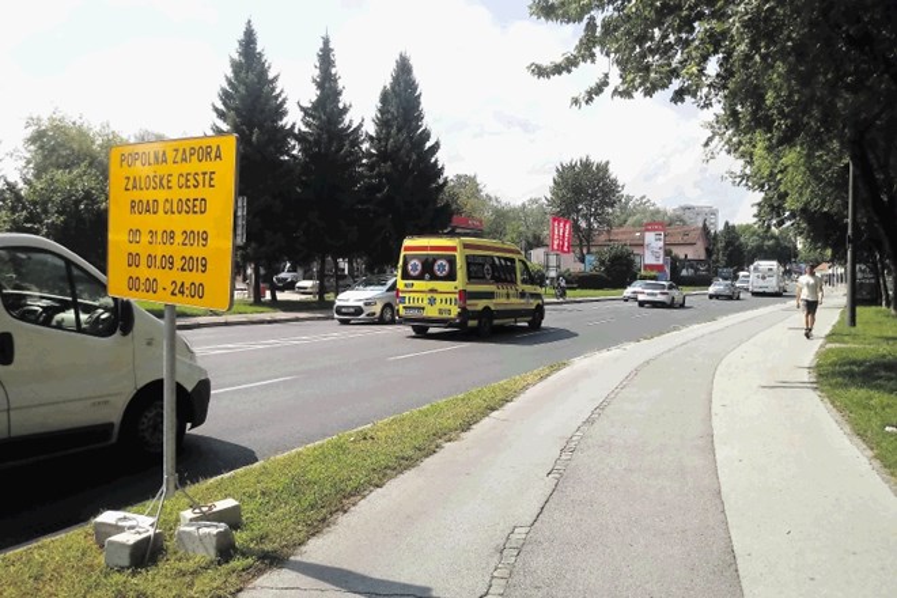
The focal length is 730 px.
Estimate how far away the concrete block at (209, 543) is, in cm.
399.6
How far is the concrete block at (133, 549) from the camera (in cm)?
385.9
